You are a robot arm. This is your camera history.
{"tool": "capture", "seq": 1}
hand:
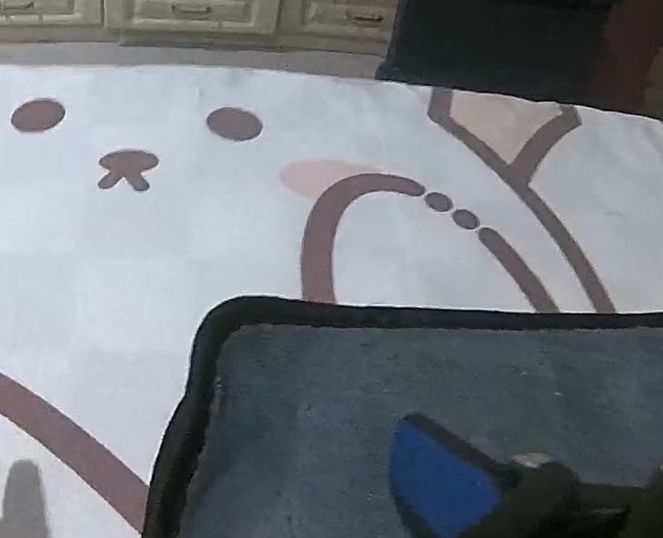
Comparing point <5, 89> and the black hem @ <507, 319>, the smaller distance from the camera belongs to the black hem @ <507, 319>.
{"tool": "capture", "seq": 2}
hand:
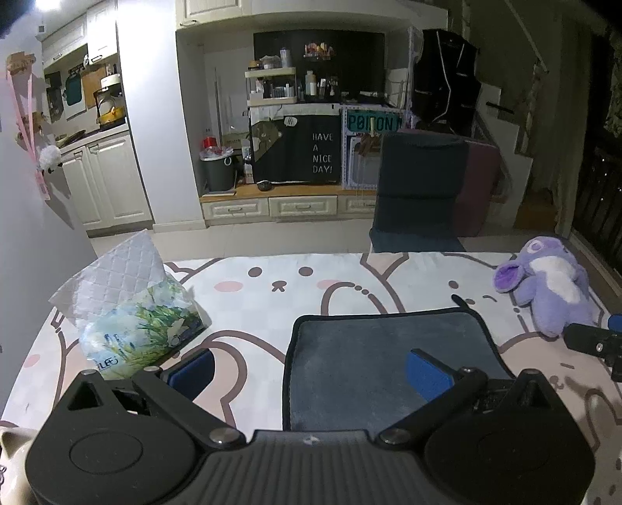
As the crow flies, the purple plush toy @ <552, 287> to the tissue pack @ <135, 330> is 631 millimetres.
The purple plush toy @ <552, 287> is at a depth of 365 millimetres.
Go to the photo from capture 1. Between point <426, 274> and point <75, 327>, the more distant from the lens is point <426, 274>.
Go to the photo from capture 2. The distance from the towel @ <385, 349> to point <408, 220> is 931 millimetres.
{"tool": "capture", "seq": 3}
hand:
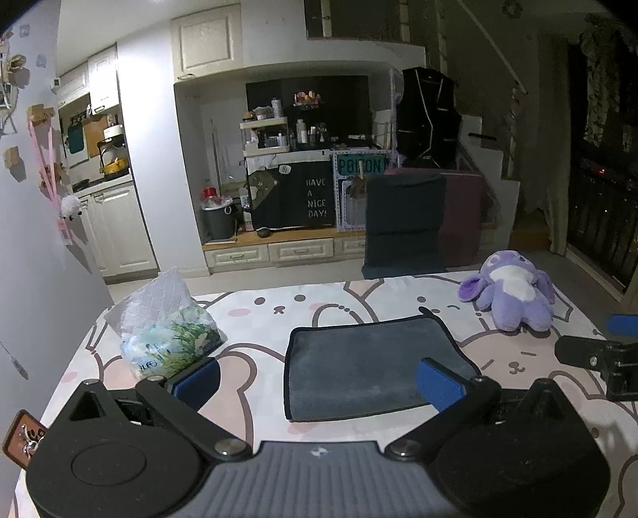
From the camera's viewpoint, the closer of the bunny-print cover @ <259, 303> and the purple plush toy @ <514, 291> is the purple plush toy.
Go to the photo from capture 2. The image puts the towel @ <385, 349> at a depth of 364 millimetres.
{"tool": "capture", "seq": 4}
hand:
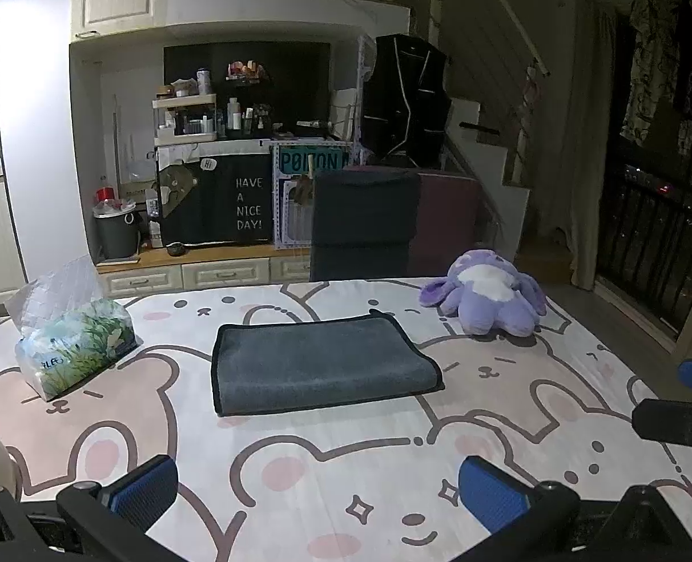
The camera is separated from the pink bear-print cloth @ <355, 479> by 415 millimetres.
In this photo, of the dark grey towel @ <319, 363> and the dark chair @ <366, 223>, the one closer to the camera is the dark grey towel.
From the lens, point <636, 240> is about 2576 millimetres away.
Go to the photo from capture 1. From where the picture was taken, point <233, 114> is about 297 millimetres away.
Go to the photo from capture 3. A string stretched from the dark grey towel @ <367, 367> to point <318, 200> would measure 1823 millimetres.
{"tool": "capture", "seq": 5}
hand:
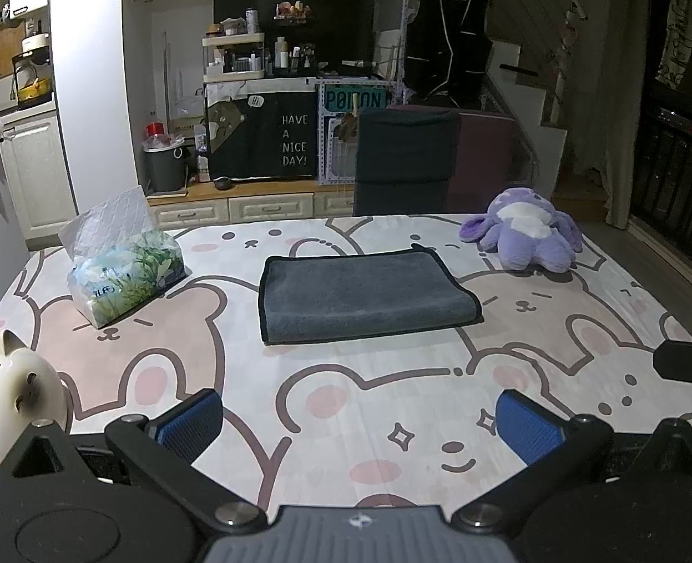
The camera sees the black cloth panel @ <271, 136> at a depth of 2172 millimetres.
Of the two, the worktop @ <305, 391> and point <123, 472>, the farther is the worktop @ <305, 391>.
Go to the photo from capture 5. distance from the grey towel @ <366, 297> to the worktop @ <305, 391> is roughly 182 millimetres
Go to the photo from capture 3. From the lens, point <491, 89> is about 1565 millimetres away.
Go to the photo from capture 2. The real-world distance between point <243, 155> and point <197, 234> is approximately 685 millimetres.
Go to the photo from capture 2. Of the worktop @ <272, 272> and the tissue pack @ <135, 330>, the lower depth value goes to the tissue pack.
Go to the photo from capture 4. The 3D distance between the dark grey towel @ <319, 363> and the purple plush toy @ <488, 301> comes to 309 millimetres.
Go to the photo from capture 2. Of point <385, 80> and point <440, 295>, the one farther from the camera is point <385, 80>.
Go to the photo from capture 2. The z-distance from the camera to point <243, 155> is 1972 millimetres.
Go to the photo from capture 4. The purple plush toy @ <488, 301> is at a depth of 692 millimetres.
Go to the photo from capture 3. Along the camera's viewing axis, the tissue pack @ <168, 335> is 443 millimetres out.
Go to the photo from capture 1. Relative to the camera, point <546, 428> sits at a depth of 202 millimetres.
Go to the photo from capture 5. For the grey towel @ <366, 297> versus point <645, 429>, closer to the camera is point <645, 429>.
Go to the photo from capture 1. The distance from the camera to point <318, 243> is 251 millimetres.
